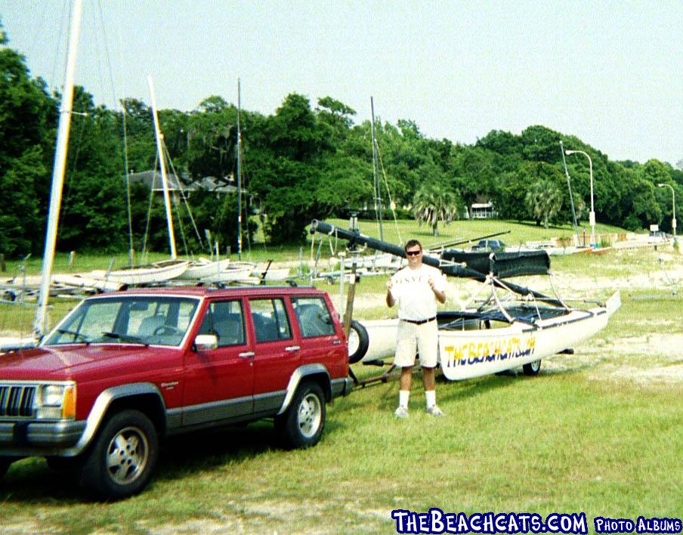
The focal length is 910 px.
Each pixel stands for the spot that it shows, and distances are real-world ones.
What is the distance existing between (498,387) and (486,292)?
15734 mm

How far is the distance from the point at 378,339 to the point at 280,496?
20.7 ft

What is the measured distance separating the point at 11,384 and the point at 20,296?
26371mm

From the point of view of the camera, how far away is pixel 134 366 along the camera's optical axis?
308 inches

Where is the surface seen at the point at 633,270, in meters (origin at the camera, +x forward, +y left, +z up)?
(50.59, -16.30, -0.15)

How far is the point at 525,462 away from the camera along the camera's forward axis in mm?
8875

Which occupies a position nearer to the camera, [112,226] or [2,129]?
[2,129]

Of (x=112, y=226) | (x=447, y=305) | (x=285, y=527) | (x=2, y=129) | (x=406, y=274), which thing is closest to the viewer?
(x=285, y=527)

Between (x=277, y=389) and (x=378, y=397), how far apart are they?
3.98 m

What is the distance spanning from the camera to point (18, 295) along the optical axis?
33.0 meters

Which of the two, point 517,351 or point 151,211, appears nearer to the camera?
point 517,351

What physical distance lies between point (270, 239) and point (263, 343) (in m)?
66.1

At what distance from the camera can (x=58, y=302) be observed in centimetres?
3303

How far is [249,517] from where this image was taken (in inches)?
278

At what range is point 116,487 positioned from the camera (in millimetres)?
7484

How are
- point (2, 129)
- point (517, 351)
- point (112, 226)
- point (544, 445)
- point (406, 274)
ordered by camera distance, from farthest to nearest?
point (112, 226) → point (2, 129) → point (517, 351) → point (406, 274) → point (544, 445)

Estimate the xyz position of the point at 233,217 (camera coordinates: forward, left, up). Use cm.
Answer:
(7094, 843, 393)

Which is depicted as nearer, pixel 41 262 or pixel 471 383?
pixel 471 383

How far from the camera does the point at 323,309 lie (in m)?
10.6

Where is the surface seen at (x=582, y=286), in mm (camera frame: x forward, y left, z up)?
(40812, -10836, -868)

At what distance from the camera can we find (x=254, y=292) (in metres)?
9.61

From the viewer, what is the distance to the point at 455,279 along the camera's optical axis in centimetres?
4050

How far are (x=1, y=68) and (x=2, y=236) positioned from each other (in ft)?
35.7
